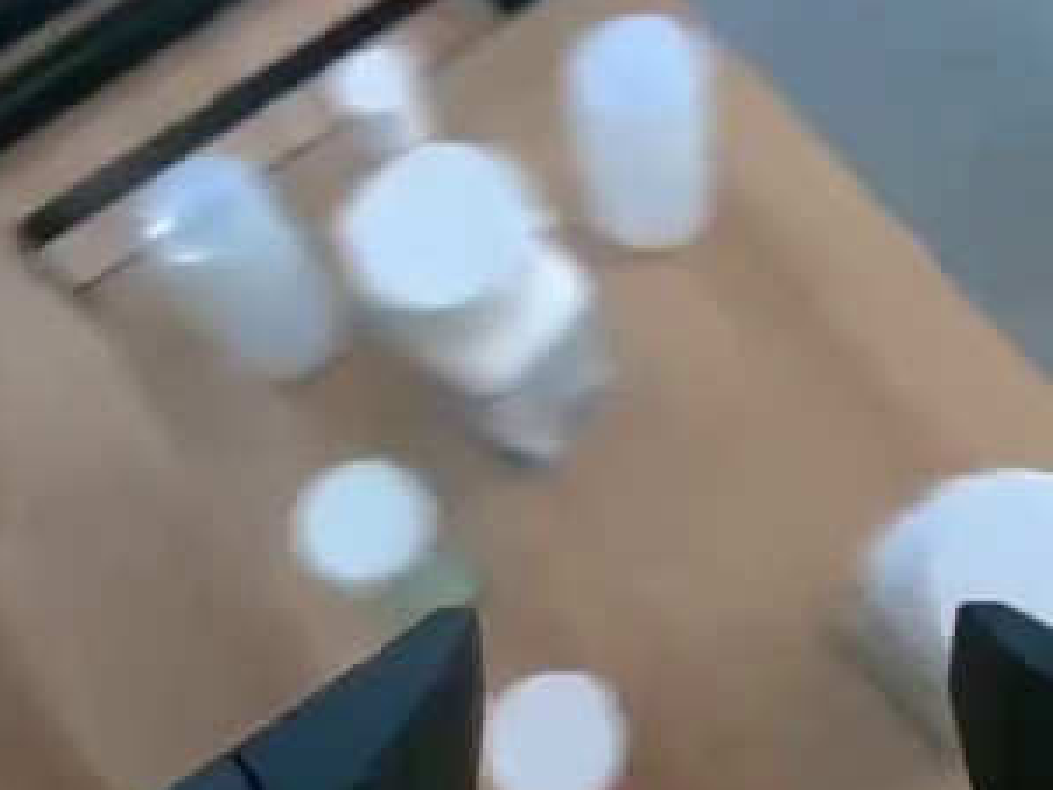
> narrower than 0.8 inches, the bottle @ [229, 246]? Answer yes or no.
no
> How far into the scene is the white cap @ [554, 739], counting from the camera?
8.5 inches
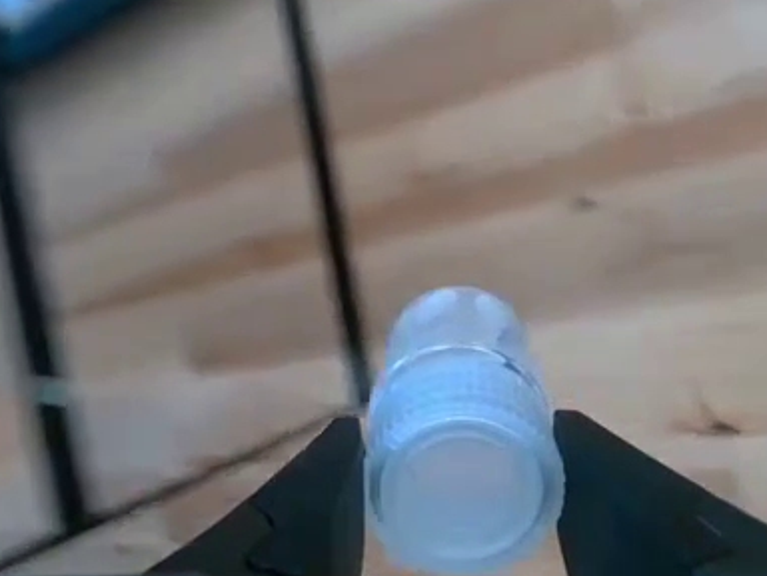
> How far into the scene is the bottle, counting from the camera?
3.6 inches
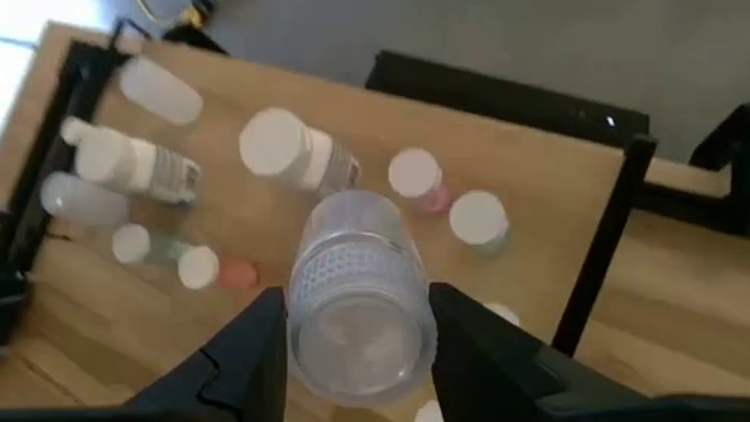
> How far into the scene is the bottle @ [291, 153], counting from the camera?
10.4 inches
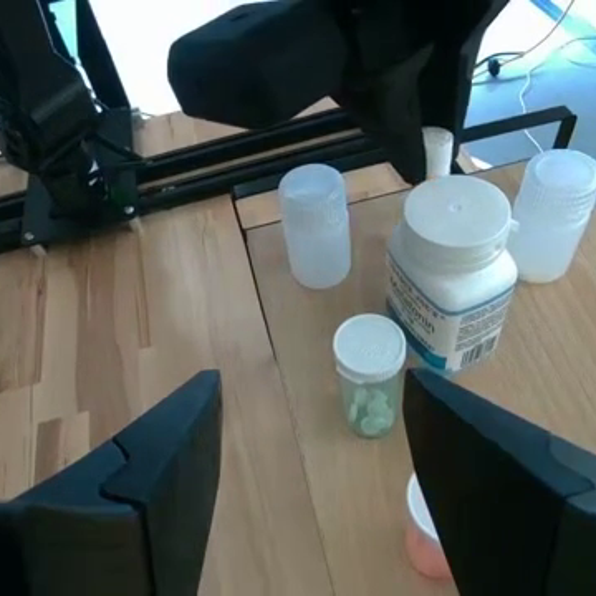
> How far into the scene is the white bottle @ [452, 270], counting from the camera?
7.9 inches
